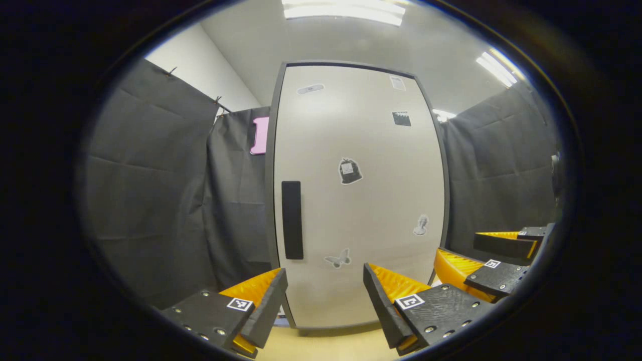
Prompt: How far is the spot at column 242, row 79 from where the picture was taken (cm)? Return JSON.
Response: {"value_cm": 208}

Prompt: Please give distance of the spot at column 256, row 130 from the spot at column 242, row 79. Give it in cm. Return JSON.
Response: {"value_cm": 202}

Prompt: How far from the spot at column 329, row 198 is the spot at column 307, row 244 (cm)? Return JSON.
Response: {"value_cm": 11}

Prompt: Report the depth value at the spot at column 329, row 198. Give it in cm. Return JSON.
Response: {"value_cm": 30}

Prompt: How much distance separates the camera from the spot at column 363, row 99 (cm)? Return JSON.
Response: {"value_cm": 33}

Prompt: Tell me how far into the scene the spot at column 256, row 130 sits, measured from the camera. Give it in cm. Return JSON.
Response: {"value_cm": 120}

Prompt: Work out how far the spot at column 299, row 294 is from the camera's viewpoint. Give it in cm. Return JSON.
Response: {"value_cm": 28}

